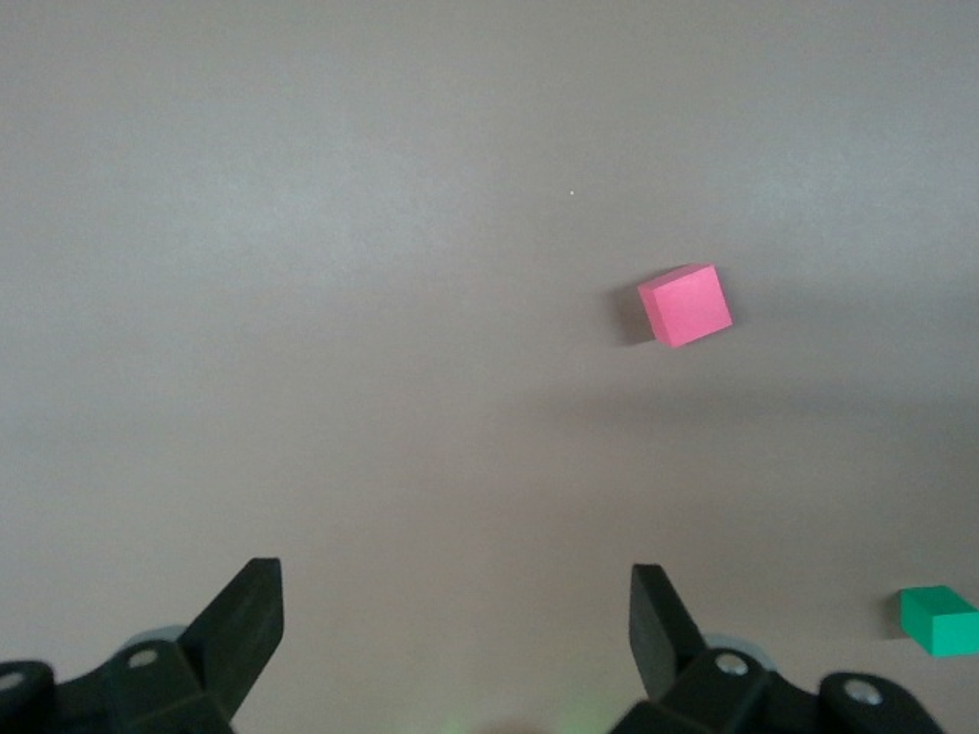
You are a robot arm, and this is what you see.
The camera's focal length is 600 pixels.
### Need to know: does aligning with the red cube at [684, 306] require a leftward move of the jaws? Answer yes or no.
no

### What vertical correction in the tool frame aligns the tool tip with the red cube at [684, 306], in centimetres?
up 9.0

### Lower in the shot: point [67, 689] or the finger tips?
point [67, 689]

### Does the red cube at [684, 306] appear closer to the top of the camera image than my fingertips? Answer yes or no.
yes

